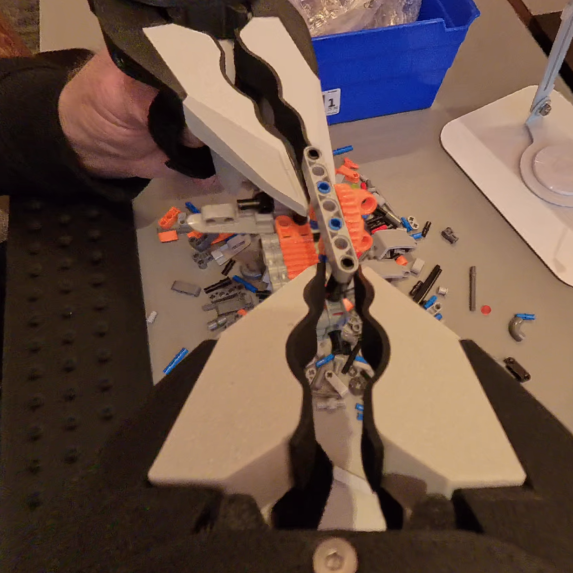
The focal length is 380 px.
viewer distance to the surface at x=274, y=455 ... 67 mm
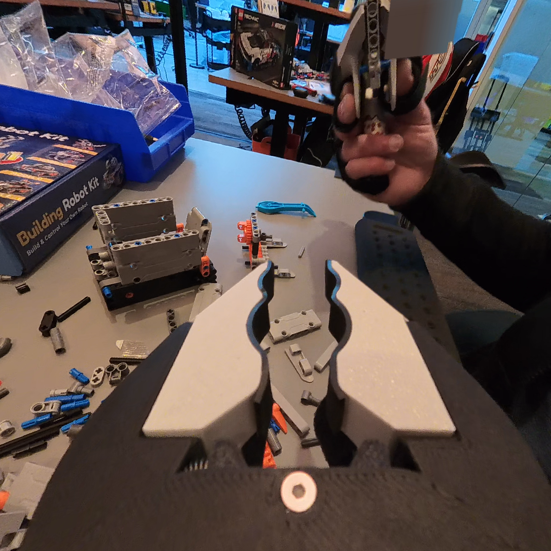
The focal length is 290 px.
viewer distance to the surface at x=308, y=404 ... 233 mm
